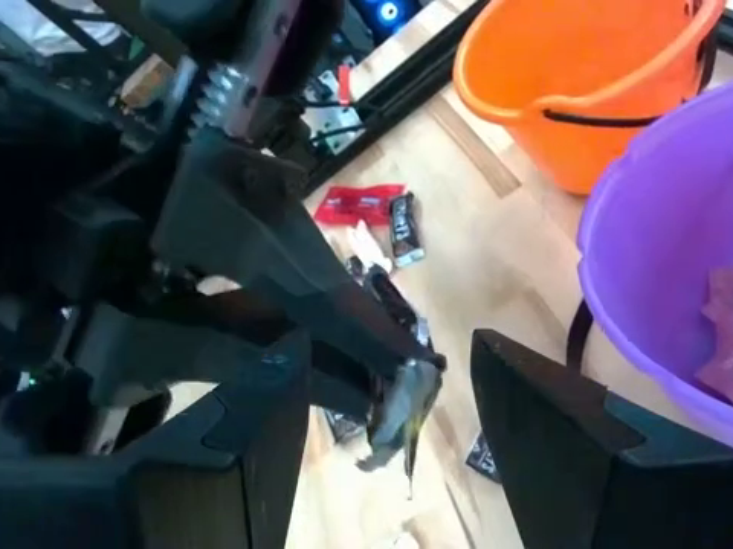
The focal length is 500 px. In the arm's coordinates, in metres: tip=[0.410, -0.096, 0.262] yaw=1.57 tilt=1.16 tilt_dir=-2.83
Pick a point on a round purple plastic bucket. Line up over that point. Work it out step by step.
Round purple plastic bucket: at (720, 195)
Spot straight below the gripper: below the image
Error right in the image ≈ 0.105 m
Error up in the image ≈ 0.156 m
Image right, in the arm's axes = (cos(yaw), sin(yaw)) = (cos(1.57), sin(1.57)) = (0.001, 1.000)
Image up, in the arm's axes = (-sin(yaw), cos(yaw)) = (-1.000, 0.001)
Move = error right × image right + error up × image up = 0.105 × (0.001, 1.000) + 0.156 × (-1.000, 0.001) = (-0.156, 0.105) m
Goal = tip + move = (0.410, -0.096) + (-0.156, 0.105) = (0.254, 0.009) m
Length of the move = √((-0.156)² + 0.105²) = 0.188 m
Lined up before the move (within 0.02 m)? 0.188 ≥ 0.02, so no
